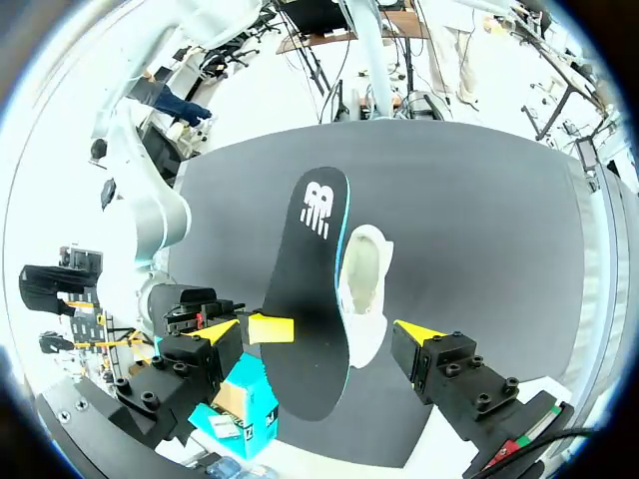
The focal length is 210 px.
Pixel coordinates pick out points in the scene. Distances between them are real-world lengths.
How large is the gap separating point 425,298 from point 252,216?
1.632 ft

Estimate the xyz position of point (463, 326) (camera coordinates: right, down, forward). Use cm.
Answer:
(31.3, 17.7, 34.9)

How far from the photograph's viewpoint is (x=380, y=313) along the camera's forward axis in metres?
0.40

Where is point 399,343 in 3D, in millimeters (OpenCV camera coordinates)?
(41, 50, 92)

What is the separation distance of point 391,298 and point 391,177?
27.7cm

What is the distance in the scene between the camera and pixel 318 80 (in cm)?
106.0

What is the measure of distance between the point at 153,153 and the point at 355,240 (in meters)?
1.77

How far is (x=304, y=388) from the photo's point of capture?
16.6 centimetres

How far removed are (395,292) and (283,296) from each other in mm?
309

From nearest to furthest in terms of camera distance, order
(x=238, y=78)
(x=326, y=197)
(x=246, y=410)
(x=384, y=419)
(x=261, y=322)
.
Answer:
1. (x=261, y=322)
2. (x=326, y=197)
3. (x=246, y=410)
4. (x=384, y=419)
5. (x=238, y=78)

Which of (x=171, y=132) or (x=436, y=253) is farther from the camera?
(x=171, y=132)

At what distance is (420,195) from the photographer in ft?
1.41

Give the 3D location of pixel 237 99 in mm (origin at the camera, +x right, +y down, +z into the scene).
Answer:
(-994, -1791, 2007)

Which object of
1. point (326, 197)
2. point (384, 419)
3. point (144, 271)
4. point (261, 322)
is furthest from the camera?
point (384, 419)

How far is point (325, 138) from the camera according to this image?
1.760 ft

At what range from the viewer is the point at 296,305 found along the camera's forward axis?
182 mm

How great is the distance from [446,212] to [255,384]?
0.57m

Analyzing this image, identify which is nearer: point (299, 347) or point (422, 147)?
point (299, 347)

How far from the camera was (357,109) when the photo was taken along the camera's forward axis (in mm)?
1058

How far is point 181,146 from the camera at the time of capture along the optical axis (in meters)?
1.90

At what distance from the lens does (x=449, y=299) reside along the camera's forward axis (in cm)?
37.3

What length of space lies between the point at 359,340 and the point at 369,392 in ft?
0.57

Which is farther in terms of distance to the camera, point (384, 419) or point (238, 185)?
point (238, 185)
